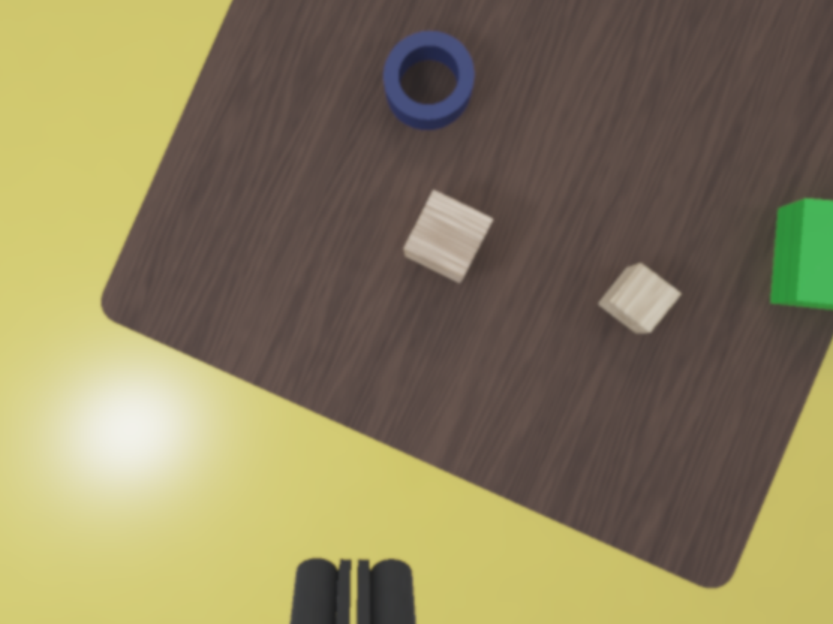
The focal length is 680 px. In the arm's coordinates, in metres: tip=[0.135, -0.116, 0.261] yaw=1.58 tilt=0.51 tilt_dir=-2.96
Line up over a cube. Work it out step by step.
Cube: at (447, 237)
Where the gripper would land: (400, 416)
Gap right in the picture: about 0.023 m
Gap up in the picture: about 0.093 m
Picture right, in the arm's axes = (cos(yaw), sin(yaw)) = (cos(1.58), sin(1.58)) = (-0.009, 1.000)
Picture up, in the arm's axes = (-sin(yaw), cos(yaw)) = (-1.000, -0.009)
Move = gap right * picture right + gap up * picture up = 0.023 * (-0.009, 1.000) + 0.093 * (-1.000, -0.009) = (-0.093, 0.022) m
New position = tip + move = (0.135, -0.116) + (-0.093, 0.022) = (0.042, -0.094) m
Distance to move = sqrt((-0.093)^2 + 0.022^2) = 0.096 m
Lined up to begin with (within 0.02 m)? 0.096 >= 0.02, so no
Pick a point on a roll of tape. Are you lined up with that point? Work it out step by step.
Roll of tape: at (421, 53)
Where the gripper would land: (400, 416)
Gap right in the picture: about 0.008 m
Gap up in the picture: about 0.196 m
Picture right, in the arm's axes = (cos(yaw), sin(yaw)) = (cos(1.58), sin(1.58)) = (-0.009, 1.000)
Picture up, in the arm's axes = (-sin(yaw), cos(yaw)) = (-1.000, -0.009)
Move = gap right * picture right + gap up * picture up = 0.008 * (-0.009, 1.000) + 0.196 * (-1.000, -0.009) = (-0.196, 0.006) m
New position = tip + move = (0.135, -0.116) + (-0.196, 0.006) = (-0.061, -0.110) m
Distance to move = sqrt((-0.196)^2 + 0.006^2) = 0.196 m
Lined up (within 0.02 m)? 0.196 >= 0.02, so no
